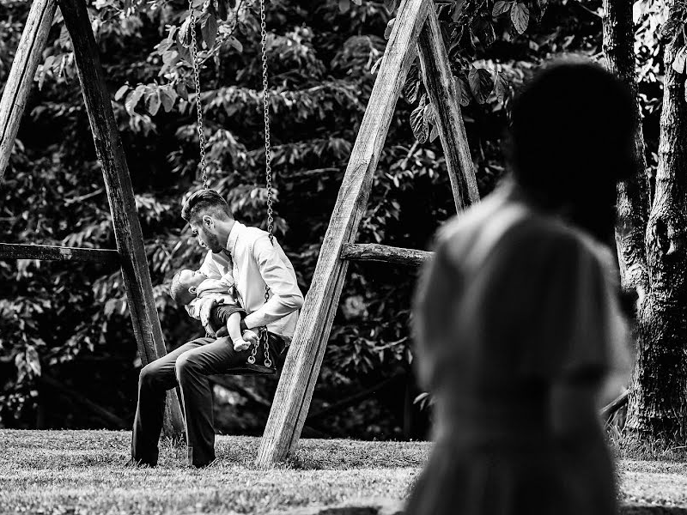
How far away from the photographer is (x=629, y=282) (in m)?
17.5

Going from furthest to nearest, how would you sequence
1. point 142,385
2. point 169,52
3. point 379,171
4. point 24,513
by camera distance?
point 379,171 > point 169,52 > point 142,385 > point 24,513

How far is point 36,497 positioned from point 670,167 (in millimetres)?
8481

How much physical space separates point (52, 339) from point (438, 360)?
84.5ft

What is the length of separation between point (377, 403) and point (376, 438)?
1.08 metres

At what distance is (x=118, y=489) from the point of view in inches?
405

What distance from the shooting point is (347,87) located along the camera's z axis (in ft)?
85.8

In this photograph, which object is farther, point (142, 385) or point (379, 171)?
point (379, 171)

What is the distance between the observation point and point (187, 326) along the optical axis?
1148 inches

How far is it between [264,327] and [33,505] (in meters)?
4.02

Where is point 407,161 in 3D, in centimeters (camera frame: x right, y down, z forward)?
(78, -117, 2615)

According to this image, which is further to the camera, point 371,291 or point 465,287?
point 371,291

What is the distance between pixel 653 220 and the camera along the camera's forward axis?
17.3m

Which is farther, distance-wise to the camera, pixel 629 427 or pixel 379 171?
pixel 379 171

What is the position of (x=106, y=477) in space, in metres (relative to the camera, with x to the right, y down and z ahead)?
(-1.30, 1.21, 11.77)

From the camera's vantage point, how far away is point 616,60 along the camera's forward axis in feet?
57.1

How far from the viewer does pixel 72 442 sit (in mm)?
17851

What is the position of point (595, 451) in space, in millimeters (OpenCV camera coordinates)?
(493, 380, 4182)

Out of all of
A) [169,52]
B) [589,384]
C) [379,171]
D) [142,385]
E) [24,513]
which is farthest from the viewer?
[379,171]

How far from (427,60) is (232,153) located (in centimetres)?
1150

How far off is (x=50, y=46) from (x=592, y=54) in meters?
7.60

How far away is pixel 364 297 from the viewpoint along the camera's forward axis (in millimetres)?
28156

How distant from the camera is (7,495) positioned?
1008cm
